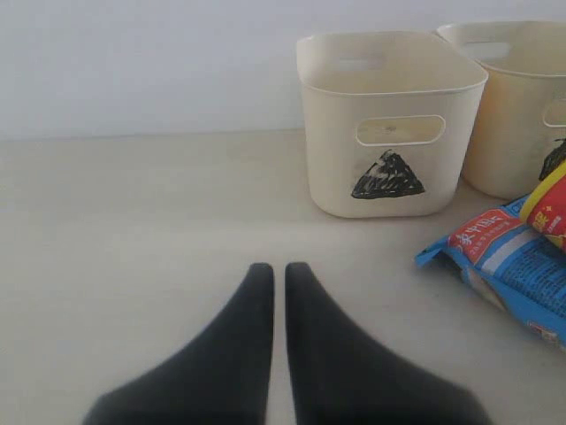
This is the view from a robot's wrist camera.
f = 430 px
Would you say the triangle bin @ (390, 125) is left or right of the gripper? right
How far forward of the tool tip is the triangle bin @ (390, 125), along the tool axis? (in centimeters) 33.7 centimeters
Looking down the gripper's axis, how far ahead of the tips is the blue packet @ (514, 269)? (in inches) 6.7 inches
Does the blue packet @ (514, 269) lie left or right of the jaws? right
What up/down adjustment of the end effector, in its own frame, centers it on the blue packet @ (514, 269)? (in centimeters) down by 8.8 centimeters
